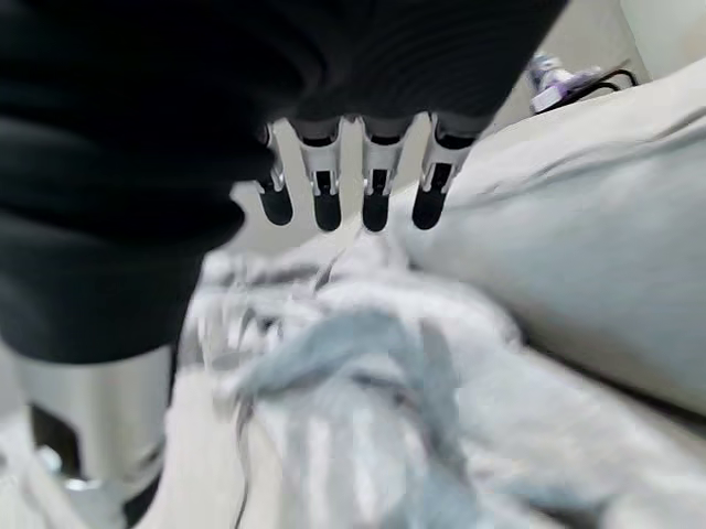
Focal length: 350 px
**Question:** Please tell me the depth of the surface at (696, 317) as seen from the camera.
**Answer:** 14.0 cm

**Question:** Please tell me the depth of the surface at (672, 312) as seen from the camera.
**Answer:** 14.6 cm

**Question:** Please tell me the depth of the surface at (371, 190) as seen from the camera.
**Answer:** 16.0 cm

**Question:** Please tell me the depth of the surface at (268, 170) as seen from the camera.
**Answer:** 6.3 cm

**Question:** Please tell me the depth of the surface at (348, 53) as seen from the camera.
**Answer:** 5.8 cm

